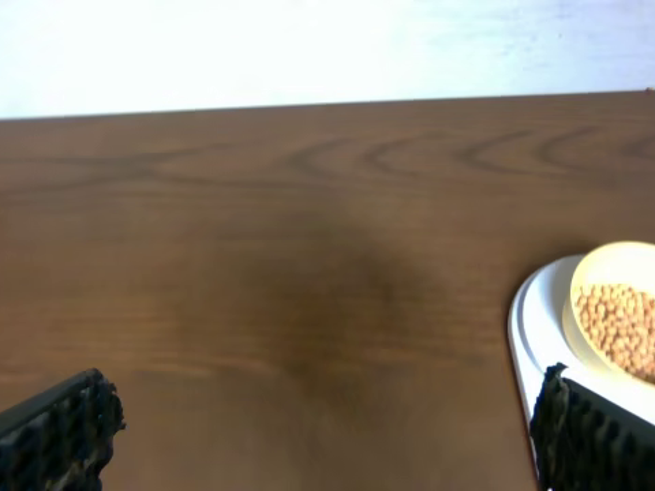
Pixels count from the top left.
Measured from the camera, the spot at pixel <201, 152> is 542 millimeters away.
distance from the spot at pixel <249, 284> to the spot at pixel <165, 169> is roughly 195 millimeters
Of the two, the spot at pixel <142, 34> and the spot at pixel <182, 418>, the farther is the spot at pixel <142, 34>.
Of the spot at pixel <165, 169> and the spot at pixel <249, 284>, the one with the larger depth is the spot at pixel <165, 169>.
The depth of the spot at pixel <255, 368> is 391 millimeters.
